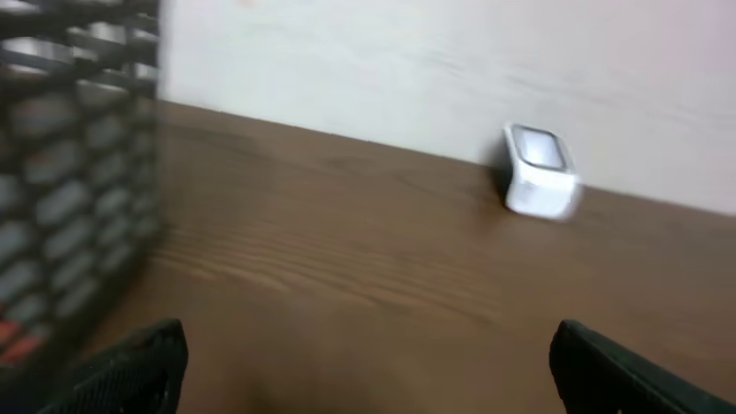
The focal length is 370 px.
What's the distance from my viewpoint to the basket wall at (69, 173)? (in centimetres) Tell me briefly.
The basket wall at (69, 173) sits 16 cm from the camera.
Let me know how far beyond the spot at (194, 329) the spot at (284, 252) sits along the viewing direction. (in centimetres) Answer in a sentence.
Relative to the camera, the spot at (284, 252) is deeper than the spot at (194, 329) by 9 cm.
The spot at (556, 215) vs the spot at (170, 185), which is nearer the lens? Answer in a sentence.
Checking the spot at (556, 215) against the spot at (170, 185), the one with less depth is the spot at (170, 185).
Where along the depth axis is the spot at (472, 311), counting from the camera? (in centimetres) Answer in a sentence.
From the viewpoint of this photo, the spot at (472, 311) is 34 cm away.
Of the spot at (6, 102) and the spot at (607, 138), is the latter farther from the camera?
Yes
how far between the basket wall at (69, 173) and the spot at (194, 329)
(in centimetres) Answer in a sentence.
The direct distance between the basket wall at (69, 173) and the spot at (194, 329) works out to 14 cm.
How much distance lies between the spot at (170, 185) and the spot at (607, 138), point to point? (in centimetres) Answer in a sentence.
The vector from the spot at (170, 185) to the spot at (607, 138) has a length of 63 cm.
